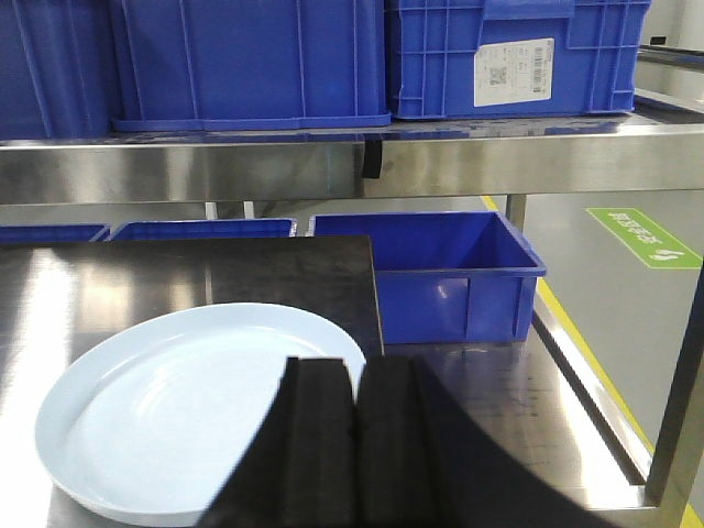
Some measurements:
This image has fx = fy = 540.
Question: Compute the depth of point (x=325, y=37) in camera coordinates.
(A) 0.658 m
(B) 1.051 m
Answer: (A) 0.658 m

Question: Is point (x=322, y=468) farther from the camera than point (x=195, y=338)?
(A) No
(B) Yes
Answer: (A) No

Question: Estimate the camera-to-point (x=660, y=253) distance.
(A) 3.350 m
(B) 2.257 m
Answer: (B) 2.257 m

